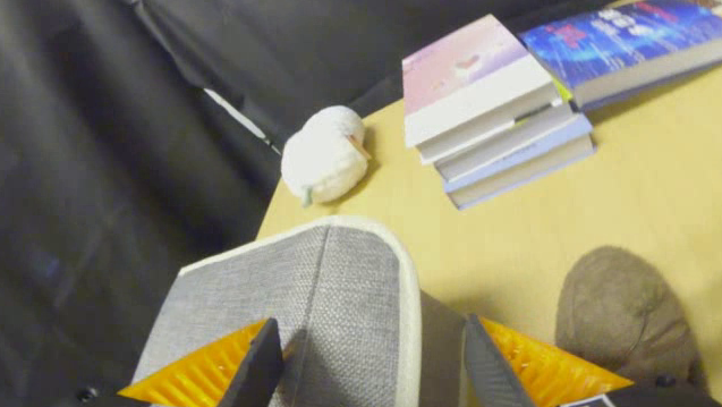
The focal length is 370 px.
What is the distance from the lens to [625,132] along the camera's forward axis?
30.5 centimetres

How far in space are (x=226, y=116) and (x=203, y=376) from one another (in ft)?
2.673

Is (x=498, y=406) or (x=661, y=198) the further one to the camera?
(x=661, y=198)

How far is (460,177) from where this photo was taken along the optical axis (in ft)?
1.224

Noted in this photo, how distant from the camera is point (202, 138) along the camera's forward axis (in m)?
0.744

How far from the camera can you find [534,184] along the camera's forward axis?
1.153 ft

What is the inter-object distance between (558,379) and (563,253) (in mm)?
224

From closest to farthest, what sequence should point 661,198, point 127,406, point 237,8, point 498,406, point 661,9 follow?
point 127,406, point 498,406, point 661,198, point 661,9, point 237,8

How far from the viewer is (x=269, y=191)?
0.839m

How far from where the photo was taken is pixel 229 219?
755mm

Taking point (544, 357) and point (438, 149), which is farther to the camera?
point (438, 149)

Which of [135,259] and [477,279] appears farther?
[135,259]

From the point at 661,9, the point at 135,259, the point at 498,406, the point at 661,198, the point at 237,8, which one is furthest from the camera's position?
the point at 237,8

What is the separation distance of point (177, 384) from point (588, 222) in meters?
0.322

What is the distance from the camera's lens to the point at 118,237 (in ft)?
1.832

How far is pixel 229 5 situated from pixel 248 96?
256 mm

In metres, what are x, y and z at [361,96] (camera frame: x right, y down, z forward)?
(-0.001, -0.271, 0.795)

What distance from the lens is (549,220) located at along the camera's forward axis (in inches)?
12.36

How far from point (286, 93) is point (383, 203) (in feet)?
1.542

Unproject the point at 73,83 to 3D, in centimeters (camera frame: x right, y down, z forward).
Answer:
(-58.1, -26.2, 54.0)

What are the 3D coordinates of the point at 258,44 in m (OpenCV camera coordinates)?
(-0.226, -0.391, 0.719)

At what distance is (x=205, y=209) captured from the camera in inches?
28.39

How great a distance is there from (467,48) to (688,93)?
0.931 feet
